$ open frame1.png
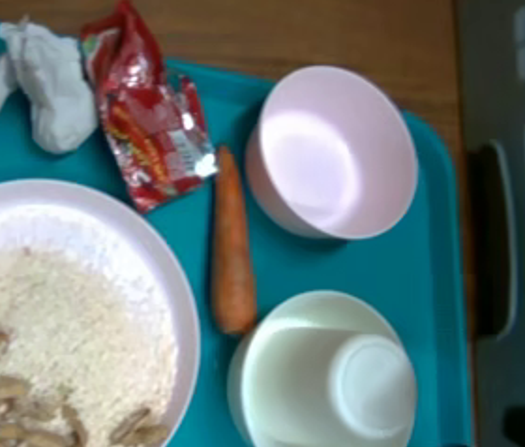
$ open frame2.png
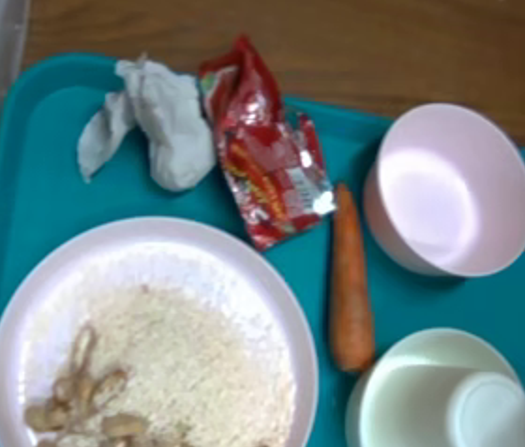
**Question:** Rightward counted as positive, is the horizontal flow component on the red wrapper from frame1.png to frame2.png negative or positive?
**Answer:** positive

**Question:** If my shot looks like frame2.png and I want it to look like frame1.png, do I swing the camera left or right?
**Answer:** right

